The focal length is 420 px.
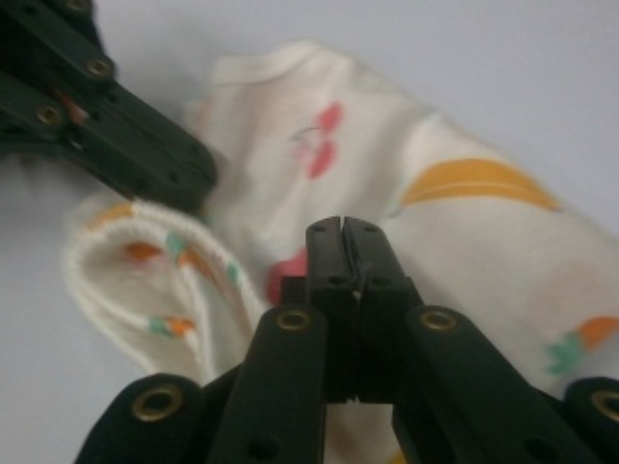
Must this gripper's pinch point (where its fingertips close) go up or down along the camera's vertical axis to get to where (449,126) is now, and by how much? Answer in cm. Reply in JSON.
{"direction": "up", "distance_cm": 4.3}

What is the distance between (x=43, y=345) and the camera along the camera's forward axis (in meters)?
0.151

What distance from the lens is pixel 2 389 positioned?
0.476ft

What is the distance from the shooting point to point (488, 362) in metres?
0.063

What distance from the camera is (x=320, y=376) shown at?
0.192 ft

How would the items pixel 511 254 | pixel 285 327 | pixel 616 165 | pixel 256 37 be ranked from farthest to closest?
pixel 256 37, pixel 616 165, pixel 511 254, pixel 285 327

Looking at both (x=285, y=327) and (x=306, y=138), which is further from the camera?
(x=306, y=138)

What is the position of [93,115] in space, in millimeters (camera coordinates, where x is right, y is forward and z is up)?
(-63, 121, 34)

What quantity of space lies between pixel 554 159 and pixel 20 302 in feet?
0.684

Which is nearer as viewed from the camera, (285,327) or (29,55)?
(285,327)

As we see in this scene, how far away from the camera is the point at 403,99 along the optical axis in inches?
5.89

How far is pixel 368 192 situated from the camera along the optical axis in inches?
5.14

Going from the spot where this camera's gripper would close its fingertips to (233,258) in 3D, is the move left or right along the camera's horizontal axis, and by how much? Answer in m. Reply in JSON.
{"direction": "left", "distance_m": 0.024}

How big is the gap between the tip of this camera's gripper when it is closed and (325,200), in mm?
21

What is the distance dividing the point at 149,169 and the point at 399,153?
81 millimetres

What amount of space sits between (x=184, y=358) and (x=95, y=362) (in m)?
0.061

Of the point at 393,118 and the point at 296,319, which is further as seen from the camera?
the point at 393,118

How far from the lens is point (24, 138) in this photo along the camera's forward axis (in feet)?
0.379

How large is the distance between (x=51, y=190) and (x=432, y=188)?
167mm

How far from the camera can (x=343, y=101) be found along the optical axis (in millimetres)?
152

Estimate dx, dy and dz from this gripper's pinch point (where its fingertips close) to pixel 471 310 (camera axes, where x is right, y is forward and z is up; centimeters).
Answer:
(3.8, 0.2, -1.5)

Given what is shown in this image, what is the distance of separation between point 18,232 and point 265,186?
121 mm

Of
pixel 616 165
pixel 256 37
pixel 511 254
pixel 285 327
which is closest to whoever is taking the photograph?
pixel 285 327

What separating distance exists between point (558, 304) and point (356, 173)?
0.216ft

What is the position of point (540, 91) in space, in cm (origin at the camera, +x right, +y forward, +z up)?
(9.1, 16.7, 5.5)

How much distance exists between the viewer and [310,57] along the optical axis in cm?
16.4

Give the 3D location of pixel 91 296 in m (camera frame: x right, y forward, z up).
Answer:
(-0.057, 0.109, -0.017)
